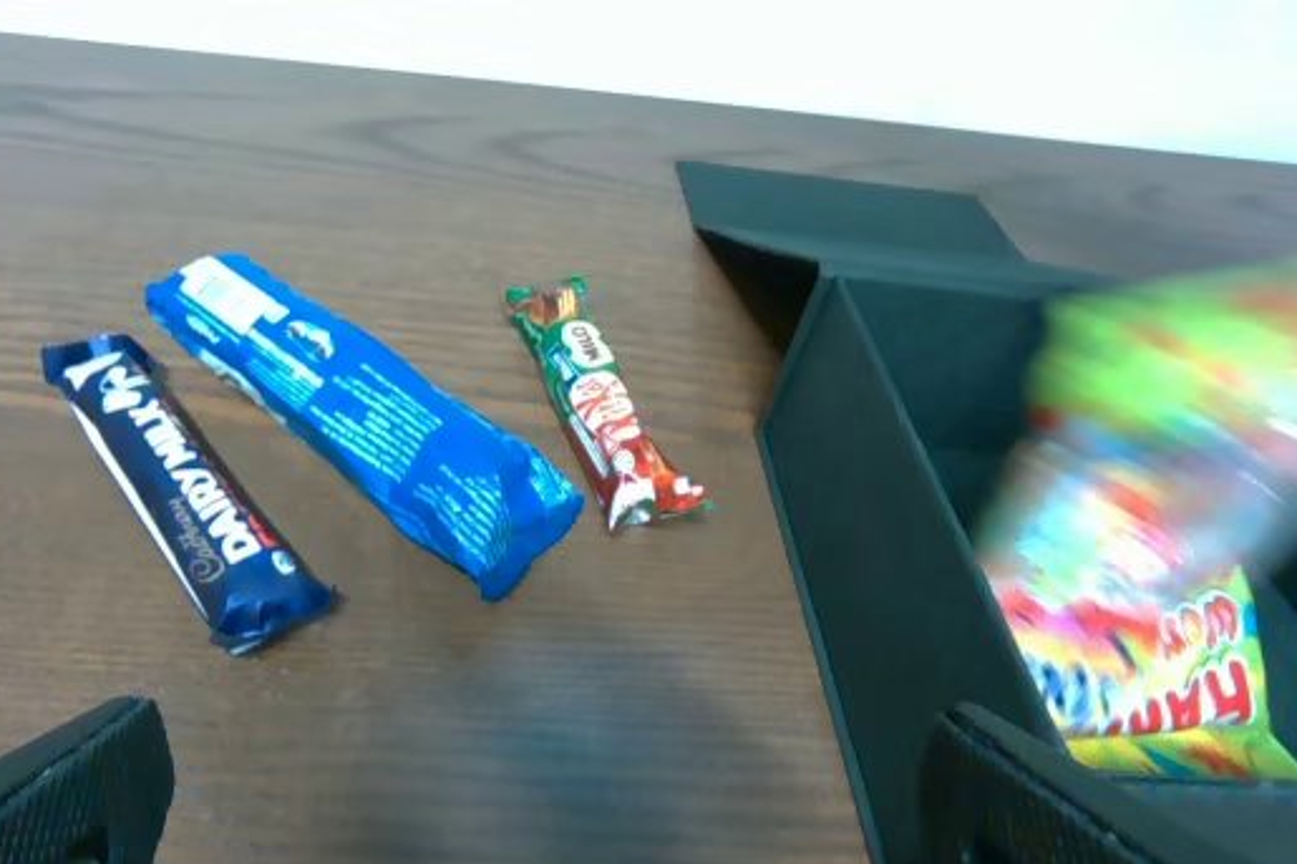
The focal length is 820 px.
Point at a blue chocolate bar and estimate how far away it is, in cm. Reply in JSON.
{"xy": [477, 500], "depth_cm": 25.5}
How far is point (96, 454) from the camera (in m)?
0.288
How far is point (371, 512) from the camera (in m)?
0.287
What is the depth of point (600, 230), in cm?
43.9
